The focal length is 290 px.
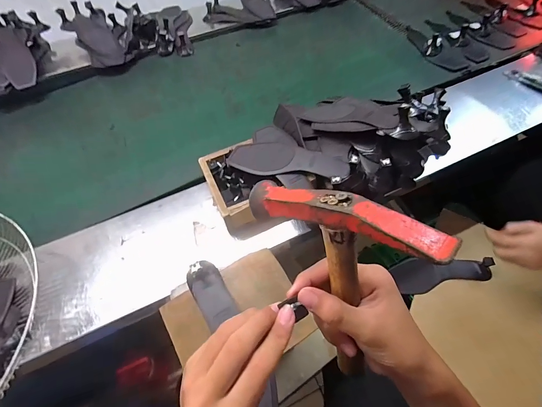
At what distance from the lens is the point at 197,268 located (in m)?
0.415

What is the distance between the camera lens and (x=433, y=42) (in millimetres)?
825

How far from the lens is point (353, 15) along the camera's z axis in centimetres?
98.7

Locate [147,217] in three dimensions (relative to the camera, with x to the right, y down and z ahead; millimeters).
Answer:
(-237, 27, 553)

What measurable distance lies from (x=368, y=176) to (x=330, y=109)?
0.628 feet

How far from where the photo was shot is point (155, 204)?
56.8cm

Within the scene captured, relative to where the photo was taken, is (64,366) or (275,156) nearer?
(275,156)

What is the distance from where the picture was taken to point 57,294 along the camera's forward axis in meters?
0.474

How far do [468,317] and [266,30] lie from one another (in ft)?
3.541

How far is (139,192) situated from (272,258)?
0.357 m

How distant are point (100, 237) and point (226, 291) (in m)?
0.272

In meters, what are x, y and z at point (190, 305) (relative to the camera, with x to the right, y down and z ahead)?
(-0.119, 0.151, 0.424)

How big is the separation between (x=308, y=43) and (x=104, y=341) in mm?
1177

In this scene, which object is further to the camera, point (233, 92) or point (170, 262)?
point (233, 92)

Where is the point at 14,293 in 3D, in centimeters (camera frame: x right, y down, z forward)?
(-41.5, 14.5, 46.5)

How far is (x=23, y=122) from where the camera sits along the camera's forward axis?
0.796 m

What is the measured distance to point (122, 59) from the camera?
2.807ft

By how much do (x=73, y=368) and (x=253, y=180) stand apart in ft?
2.772

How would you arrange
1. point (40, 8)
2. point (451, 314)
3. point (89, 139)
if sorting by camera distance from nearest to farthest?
point (89, 139)
point (451, 314)
point (40, 8)

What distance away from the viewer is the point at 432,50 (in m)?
0.835

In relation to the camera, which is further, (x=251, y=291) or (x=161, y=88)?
(x=161, y=88)

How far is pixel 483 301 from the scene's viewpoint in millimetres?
758

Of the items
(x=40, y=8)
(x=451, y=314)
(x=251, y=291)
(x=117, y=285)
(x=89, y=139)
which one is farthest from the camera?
(x=40, y=8)
